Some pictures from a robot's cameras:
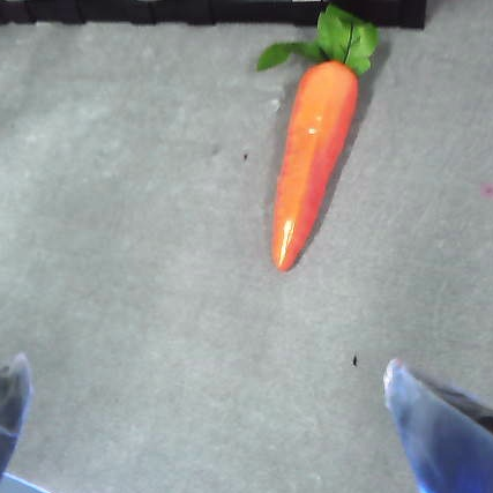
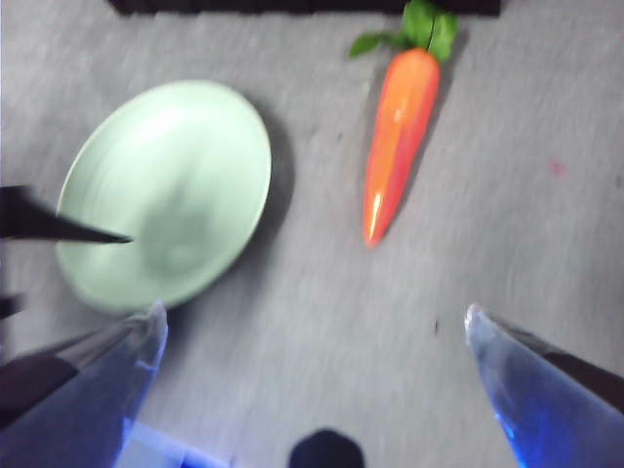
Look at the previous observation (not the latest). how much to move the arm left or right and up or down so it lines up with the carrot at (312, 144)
right 6.3 cm and up 3.0 cm
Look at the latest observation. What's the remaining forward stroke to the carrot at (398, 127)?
around 19.9 cm
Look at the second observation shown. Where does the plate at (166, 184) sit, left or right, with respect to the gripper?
left
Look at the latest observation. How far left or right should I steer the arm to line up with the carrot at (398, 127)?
right 5.6 cm
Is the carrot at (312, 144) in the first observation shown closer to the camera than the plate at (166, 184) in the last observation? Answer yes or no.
yes
